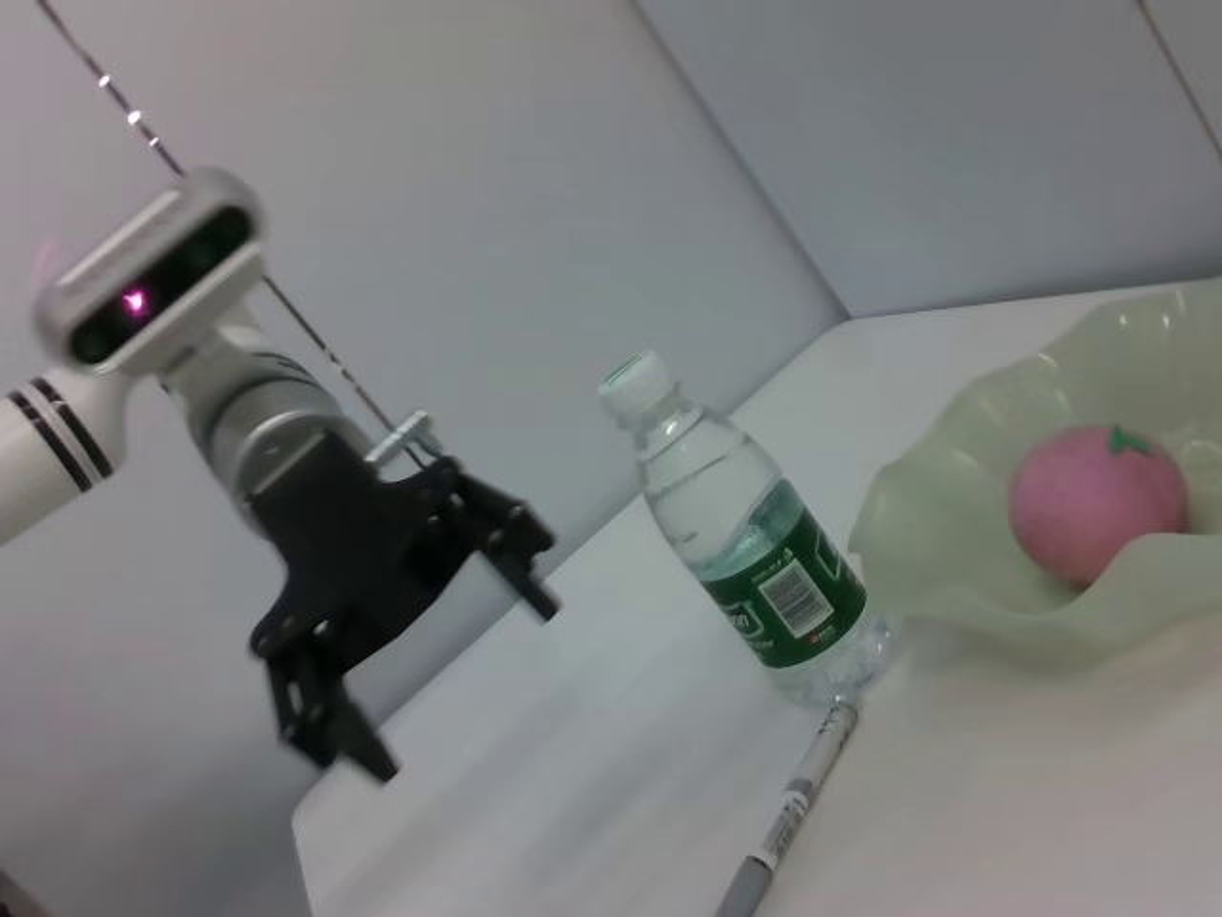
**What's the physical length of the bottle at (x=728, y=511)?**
17.9 centimetres

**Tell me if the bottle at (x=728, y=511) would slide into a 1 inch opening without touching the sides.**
nope

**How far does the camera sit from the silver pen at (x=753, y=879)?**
44.5 centimetres

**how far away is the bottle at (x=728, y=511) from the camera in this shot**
49.0 centimetres

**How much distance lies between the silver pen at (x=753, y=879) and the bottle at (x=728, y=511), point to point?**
14.6 centimetres

